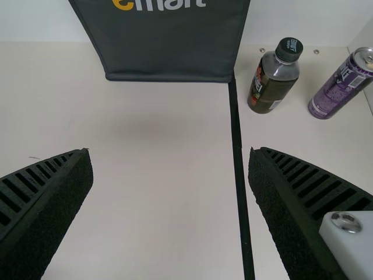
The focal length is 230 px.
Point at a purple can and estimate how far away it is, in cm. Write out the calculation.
Pixel: (341, 85)
Opposite edges: (334, 73), (356, 95)
Size in the image = sqrt((356 - 334)^2 + (95 - 73)^2) = 31 px
Physical size: about 5.7 cm
Distance = focal length * physical size / size in the image = 230 * 5.7 / 31 = 42.3 cm
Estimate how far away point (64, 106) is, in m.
0.509
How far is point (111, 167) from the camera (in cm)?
45.1
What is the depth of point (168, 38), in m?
0.441
